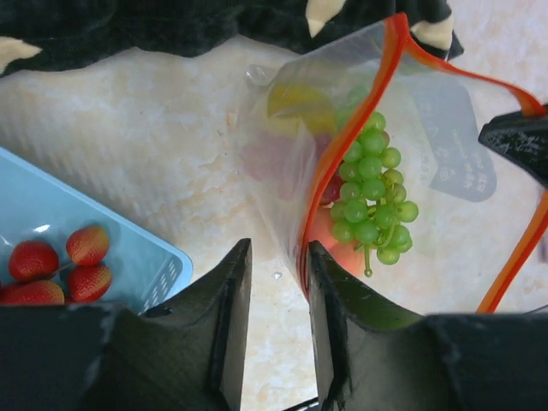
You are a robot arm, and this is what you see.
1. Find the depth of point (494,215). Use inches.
About 19.6 inches
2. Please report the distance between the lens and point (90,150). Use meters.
About 0.330 meters
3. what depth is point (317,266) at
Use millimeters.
About 113 millimeters
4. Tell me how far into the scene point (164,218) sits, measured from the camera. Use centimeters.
About 35.3 centimeters
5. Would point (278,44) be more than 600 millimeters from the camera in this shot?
Nope
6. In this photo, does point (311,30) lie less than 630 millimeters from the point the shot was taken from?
Yep
